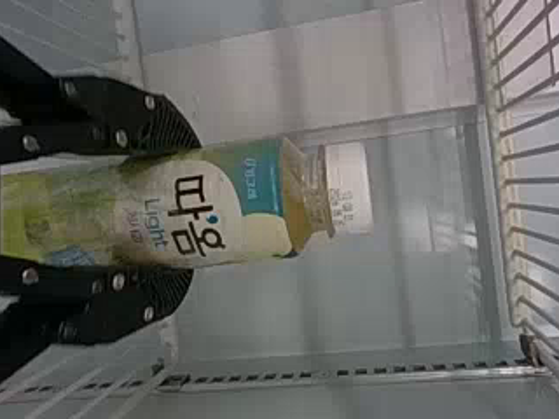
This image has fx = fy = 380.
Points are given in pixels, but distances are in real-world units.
How far is it from point <304, 358> over to point <165, 154>? Answer in a sentence.
A string stretched from point <304, 358> to point <165, 154> would measure 9 inches.

Estimate depth: point <304, 358>. Tell me briefly.
The range from the camera to point <304, 358> is 13 inches.

I'd like the distance from the camera to point <142, 339>. Tell me briefly.
The z-distance from the camera to point <142, 339> is 13 inches.

How far is point <95, 180> to point <142, 339>? Answer in a sentence.
The real-world distance between point <95, 180> and point <142, 339> is approximately 9 inches.

Point <79, 46> is how far from the camera? Tell me briefly.
Along the camera's viewing axis, point <79, 46> is 13 inches out.

Estimate the camera's range to point <95, 180>. Tell me briefly.
Measured from the camera, point <95, 180> is 7 inches away.

Estimate the true distance between point <79, 46> and point <20, 208>. Answer in a sentence.
In the real scene, point <79, 46> and point <20, 208> are separated by 8 inches, point to point.

So how far away from us is point <142, 154> in this picture? Tell me briefly.
The camera sees point <142, 154> at a depth of 7 inches.

